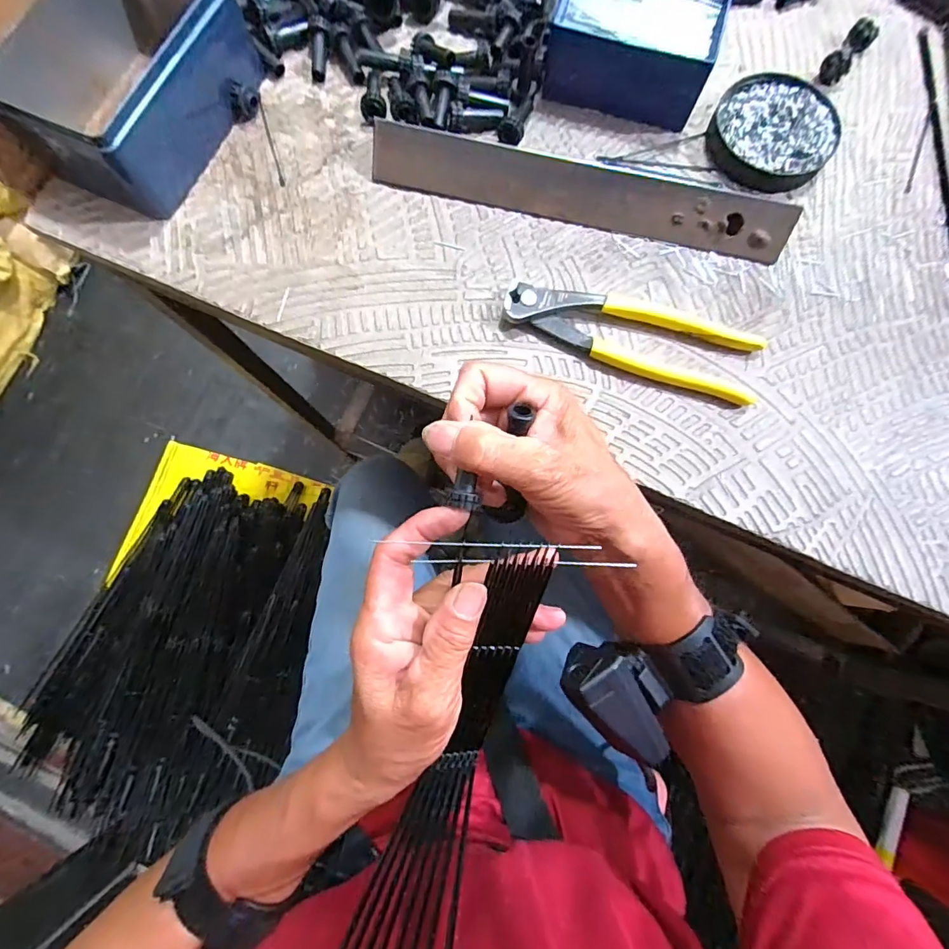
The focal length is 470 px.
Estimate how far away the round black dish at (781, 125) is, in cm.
33.6
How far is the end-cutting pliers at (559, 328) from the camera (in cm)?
30.3
